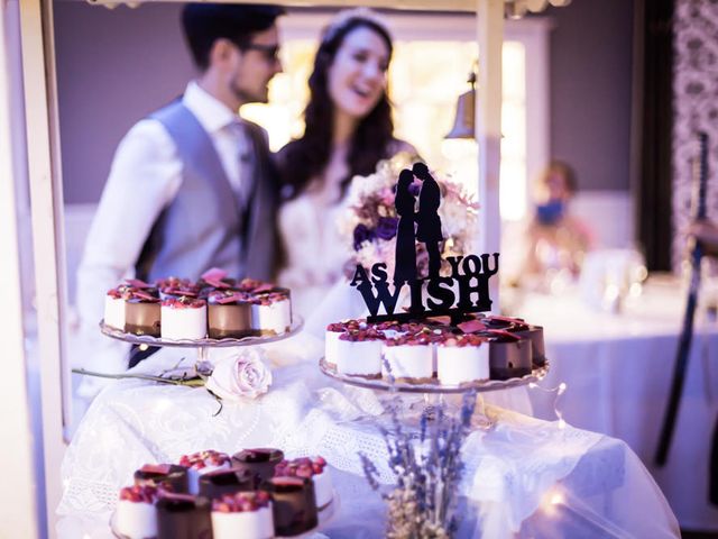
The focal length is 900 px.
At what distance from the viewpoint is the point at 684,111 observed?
6633 millimetres

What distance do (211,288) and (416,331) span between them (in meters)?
0.84

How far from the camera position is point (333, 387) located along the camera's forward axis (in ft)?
8.74

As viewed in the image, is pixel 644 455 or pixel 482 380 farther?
pixel 644 455

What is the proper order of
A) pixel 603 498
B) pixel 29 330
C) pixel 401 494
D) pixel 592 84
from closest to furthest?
pixel 401 494 → pixel 603 498 → pixel 29 330 → pixel 592 84

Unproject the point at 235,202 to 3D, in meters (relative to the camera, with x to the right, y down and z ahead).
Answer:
(-0.64, -0.35, 4.66)

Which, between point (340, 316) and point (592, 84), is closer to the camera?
point (340, 316)

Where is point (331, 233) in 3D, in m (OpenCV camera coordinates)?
(-0.16, -0.21, 5.17)

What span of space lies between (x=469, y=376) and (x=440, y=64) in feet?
15.2

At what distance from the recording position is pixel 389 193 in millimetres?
2844

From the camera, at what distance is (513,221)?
6.79 metres

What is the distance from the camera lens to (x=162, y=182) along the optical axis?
14.0ft

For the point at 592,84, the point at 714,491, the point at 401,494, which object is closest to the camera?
the point at 401,494

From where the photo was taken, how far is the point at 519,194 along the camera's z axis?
22.5ft

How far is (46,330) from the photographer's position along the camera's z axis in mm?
2842

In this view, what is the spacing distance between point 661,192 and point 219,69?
3.82 metres

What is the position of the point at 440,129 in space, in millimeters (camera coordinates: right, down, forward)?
(595, -1022, 6578)

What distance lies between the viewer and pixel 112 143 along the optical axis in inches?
212

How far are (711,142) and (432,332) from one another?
15.9 feet

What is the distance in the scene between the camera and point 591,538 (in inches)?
88.0

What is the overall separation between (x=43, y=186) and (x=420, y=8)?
4.52 ft

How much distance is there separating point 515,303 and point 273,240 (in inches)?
55.4

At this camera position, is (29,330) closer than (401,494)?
No
